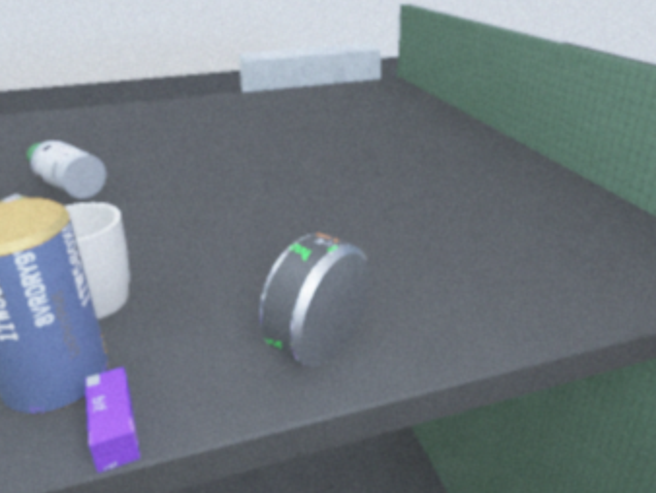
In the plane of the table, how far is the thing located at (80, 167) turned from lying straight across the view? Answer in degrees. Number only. 40
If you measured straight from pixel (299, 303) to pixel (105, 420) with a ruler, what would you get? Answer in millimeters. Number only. 127
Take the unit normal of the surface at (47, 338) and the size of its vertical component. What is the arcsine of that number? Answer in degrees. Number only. 0
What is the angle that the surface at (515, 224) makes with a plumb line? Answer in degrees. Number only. 90
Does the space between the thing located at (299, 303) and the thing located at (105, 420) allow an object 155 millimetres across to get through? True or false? False
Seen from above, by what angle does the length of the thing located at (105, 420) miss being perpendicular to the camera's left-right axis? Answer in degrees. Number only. 23
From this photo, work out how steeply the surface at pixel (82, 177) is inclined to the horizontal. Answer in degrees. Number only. 90
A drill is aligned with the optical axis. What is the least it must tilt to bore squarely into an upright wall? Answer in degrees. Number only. 31
